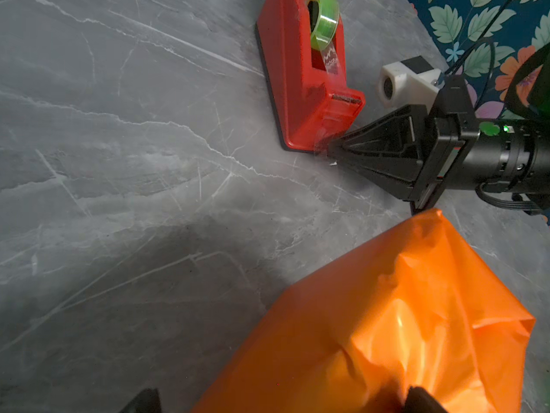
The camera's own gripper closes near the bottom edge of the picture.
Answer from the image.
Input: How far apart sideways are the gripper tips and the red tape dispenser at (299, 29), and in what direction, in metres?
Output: Right: 0.010 m
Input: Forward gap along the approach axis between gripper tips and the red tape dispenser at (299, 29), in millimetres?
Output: 236 mm
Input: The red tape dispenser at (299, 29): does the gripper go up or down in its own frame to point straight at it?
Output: Up
